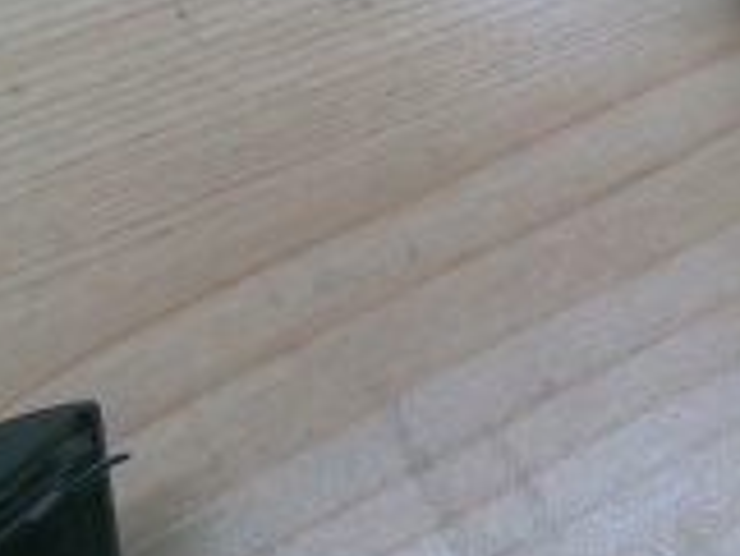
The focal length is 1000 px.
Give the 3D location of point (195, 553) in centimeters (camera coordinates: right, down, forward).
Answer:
(-1.8, 2.9, 10.5)

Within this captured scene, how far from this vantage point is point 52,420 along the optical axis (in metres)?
0.084

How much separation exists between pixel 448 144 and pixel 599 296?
2.9 cm

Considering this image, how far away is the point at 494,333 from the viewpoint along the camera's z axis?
11.4 cm

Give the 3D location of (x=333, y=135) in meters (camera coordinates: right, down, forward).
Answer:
(-0.004, -0.018, 0.132)

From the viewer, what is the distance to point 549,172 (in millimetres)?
125

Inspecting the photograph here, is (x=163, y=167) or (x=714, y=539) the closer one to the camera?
(x=714, y=539)

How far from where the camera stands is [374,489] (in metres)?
0.106

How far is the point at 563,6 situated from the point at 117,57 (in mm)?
61

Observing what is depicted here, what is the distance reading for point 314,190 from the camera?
0.128m

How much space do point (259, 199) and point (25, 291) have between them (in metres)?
0.030

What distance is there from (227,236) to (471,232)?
1.17 inches

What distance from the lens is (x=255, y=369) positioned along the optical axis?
0.378 ft

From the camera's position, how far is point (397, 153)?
129mm

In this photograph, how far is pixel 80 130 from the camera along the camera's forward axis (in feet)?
0.449

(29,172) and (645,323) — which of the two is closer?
(645,323)

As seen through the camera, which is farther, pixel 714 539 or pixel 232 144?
pixel 232 144

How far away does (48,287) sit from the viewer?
125mm

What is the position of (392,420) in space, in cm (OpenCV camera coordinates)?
(0.3, 1.6, 11.0)

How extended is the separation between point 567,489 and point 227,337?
0.043m
